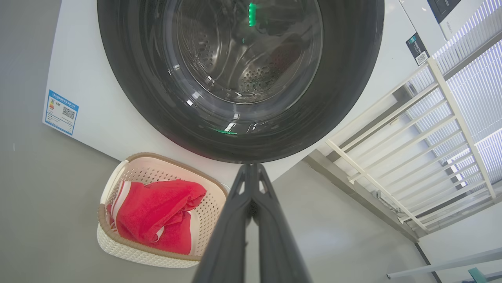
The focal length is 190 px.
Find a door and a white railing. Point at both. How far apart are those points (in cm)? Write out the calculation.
Door: at (353, 78), depth: about 36.1 cm
White railing: at (411, 157), depth: about 178.1 cm
Offset in the image plane: about 135.0 cm
Depth offset = 178.1 - 36.1 = 142.0 cm
Total distance = sqrt(offset in the image plane^2 + depth offset^2) = sqrt(135.0^2 + 142.0^2) = 195.9 cm
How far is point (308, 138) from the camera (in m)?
0.44
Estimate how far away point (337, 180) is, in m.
1.78
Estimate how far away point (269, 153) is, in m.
0.47
